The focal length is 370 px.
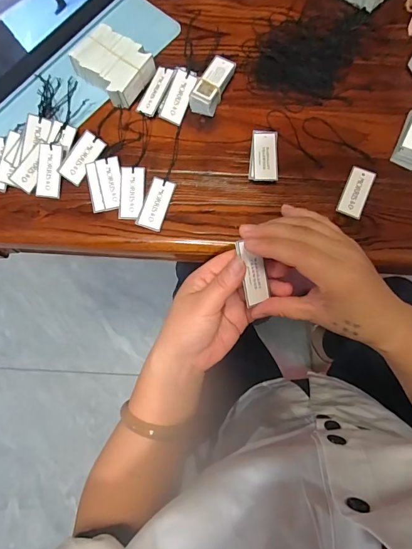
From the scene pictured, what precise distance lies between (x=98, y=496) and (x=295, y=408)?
21.1cm

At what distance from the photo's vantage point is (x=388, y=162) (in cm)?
40.0

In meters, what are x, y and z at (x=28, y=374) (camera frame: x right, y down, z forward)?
(-0.508, 0.286, 1.041)

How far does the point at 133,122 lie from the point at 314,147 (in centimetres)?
20.6

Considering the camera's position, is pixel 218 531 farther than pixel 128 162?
No

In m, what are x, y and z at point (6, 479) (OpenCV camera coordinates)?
(-0.542, 0.557, 0.988)

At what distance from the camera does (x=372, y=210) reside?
0.386 metres

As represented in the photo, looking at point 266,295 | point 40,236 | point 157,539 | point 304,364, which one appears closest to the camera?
point 157,539

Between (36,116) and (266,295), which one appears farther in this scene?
(36,116)

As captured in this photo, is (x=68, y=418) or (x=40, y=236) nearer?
(x=40, y=236)

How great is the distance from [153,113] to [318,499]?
1.303 feet

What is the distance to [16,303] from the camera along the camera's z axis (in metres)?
1.124

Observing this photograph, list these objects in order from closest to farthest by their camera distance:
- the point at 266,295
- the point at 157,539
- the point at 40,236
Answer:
the point at 157,539 → the point at 266,295 → the point at 40,236

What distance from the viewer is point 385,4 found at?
1.486 ft

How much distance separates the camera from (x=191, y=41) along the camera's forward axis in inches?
17.78

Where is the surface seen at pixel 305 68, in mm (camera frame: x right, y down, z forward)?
(117, -242, 430)

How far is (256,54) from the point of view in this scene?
17.20 inches

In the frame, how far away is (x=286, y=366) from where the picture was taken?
1032 mm

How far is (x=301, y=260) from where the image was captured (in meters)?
0.273

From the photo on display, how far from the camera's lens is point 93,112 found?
0.407 metres

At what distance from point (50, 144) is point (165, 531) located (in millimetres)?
375

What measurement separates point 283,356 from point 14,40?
905mm

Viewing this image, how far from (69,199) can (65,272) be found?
0.786m
